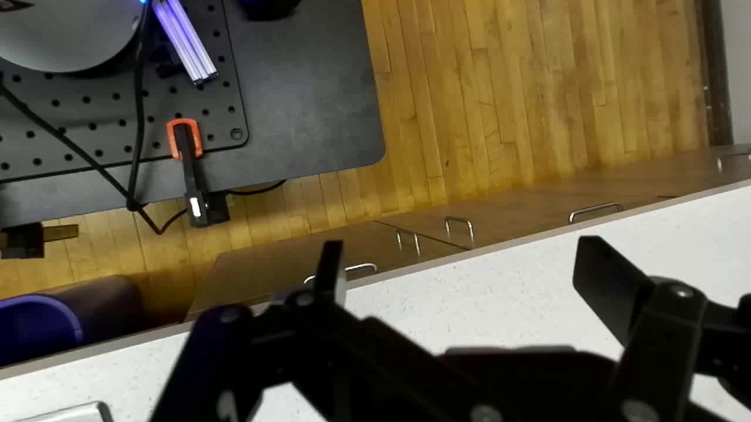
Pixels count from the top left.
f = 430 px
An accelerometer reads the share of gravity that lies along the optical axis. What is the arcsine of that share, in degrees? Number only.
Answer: 76
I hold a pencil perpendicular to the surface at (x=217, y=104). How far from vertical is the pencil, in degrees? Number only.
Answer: 1
